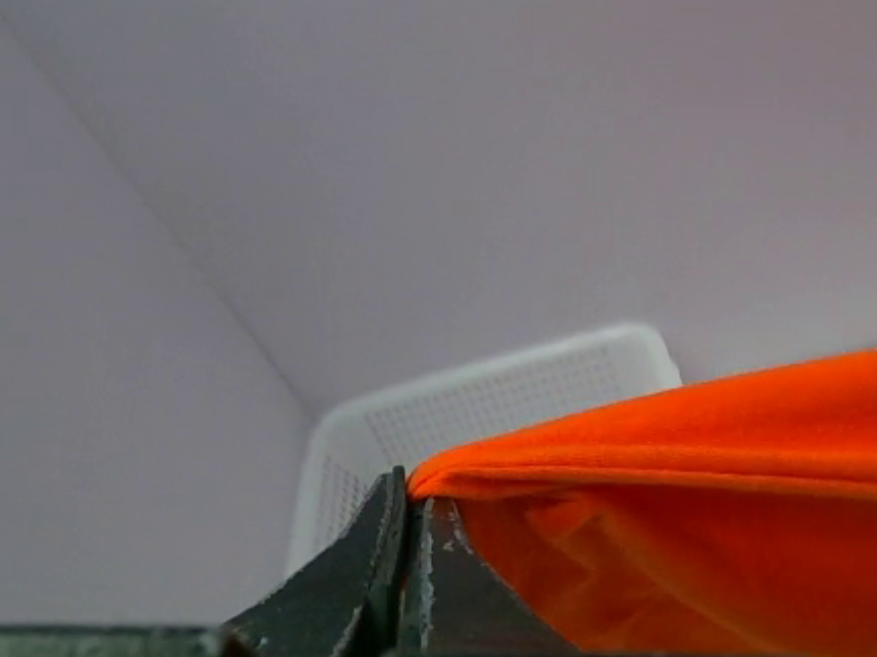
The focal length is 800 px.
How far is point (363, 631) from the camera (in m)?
0.079
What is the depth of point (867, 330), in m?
0.709
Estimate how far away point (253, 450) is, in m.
0.687
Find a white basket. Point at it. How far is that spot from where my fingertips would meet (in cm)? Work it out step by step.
Where the fingertips would meet: pixel (417, 496), depth ≈ 14.9 cm
White basket: pixel (399, 426), depth ≈ 79.1 cm
Forward = object depth - fingertip depth = 79.1 - 14.9 = 64.2 cm
Right of the fingertips ≈ -4.2 cm
Down from the fingertips ≈ 0.6 cm
Total distance = sqrt(forward^2 + right^2 + down^2) = sqrt(64.2^2 + (-4.2)^2 + 0.6^2) = 64.3 cm
